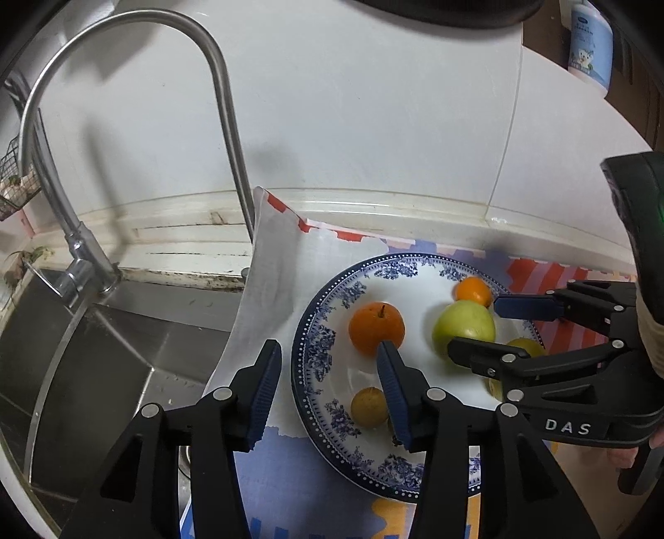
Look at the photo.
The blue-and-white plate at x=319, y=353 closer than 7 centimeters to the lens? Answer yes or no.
no
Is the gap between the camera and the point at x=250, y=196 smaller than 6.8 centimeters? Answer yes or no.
no
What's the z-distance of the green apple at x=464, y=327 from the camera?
14.7 centimeters
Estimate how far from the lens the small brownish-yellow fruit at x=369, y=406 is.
13.7 centimeters
